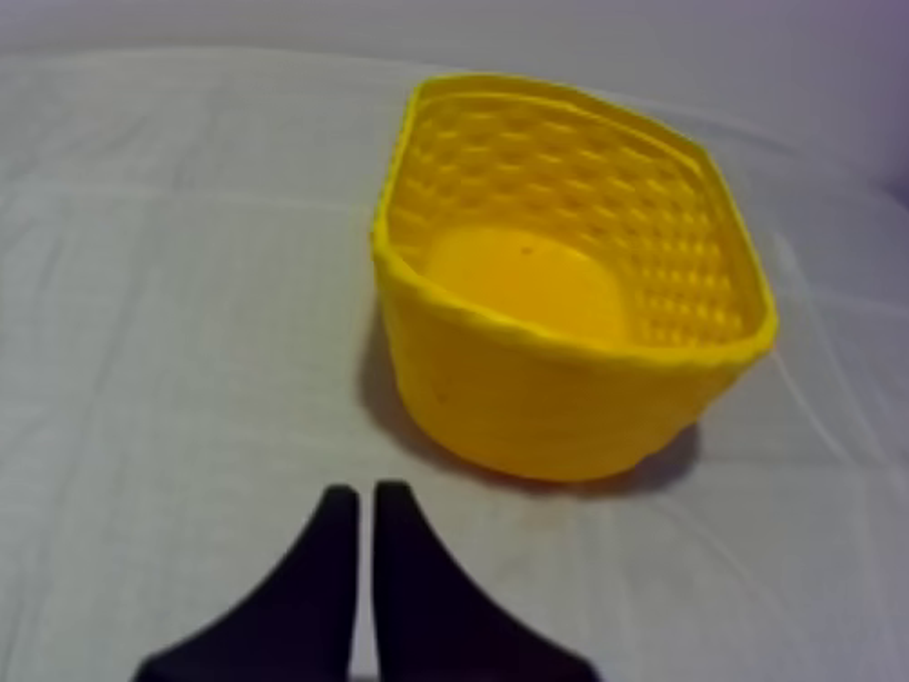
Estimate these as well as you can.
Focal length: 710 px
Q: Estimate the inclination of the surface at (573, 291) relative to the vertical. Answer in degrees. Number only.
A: 90
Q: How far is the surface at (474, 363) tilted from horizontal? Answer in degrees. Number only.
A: 80
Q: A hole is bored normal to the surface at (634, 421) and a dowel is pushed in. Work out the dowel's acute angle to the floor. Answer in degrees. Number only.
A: 8
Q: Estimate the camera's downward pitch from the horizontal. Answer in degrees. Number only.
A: 44
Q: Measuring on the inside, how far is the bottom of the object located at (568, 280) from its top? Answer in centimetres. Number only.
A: 10
